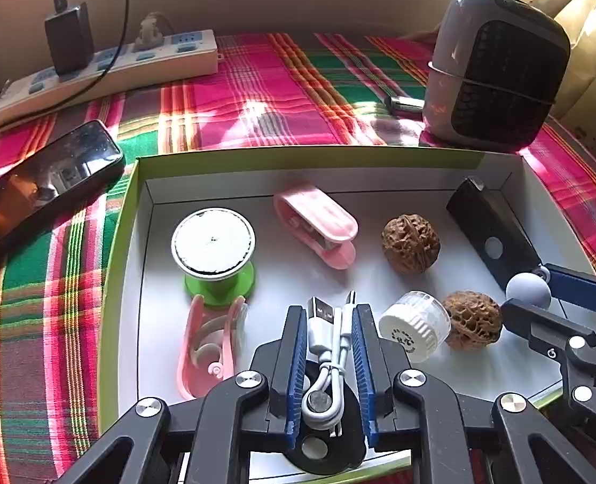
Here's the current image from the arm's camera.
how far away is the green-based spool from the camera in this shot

4.9 in

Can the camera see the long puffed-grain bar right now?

no

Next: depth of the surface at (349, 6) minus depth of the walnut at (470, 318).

10.1 in

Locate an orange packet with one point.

no orange packet visible

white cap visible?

yes

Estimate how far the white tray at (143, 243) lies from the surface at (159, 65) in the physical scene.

7.8 in

